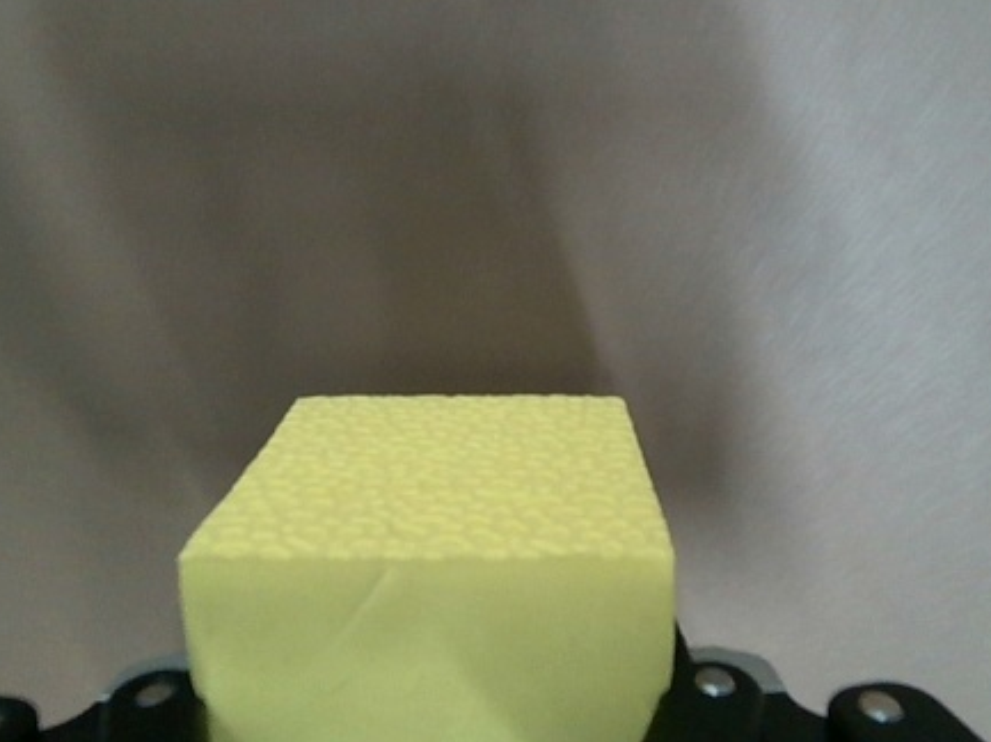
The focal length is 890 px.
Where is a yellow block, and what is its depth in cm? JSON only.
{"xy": [429, 589], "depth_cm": 10.3}
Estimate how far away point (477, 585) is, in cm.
10.3
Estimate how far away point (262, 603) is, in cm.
10.3
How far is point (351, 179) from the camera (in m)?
0.170
